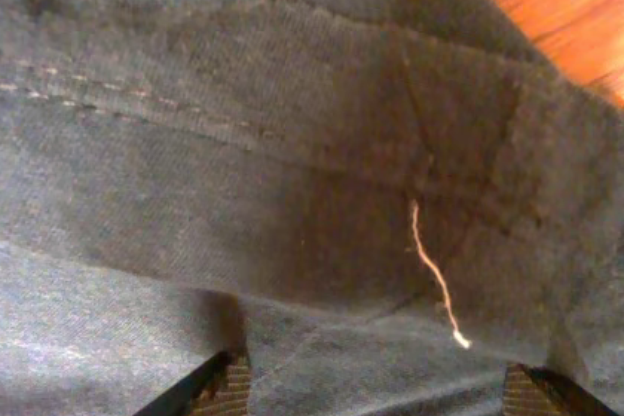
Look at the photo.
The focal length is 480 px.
**Question:** the move, not forward, that aims the claw at the cloth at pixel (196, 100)? (Unit: centimeters)
**Answer:** left by 2.6 cm and up by 5.5 cm

**Question:** How much distance separates the camera from the cloth? (Unit: centimeters)
**Answer:** 7.1 cm

